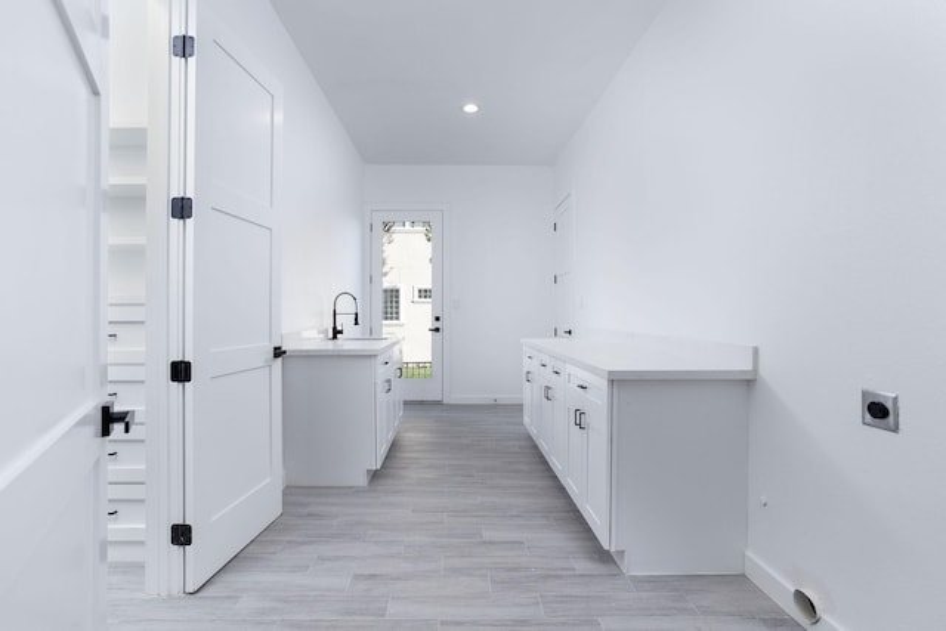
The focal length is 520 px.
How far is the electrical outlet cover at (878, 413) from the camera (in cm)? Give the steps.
Endpoints: (880, 392), (880, 429)
True size ≈ 10.1 cm
Apparent size = 429 - 392 = 37 px
Depth = focal length × true size / apparent size = 520 × 10.1 / 37 = 141.9 cm
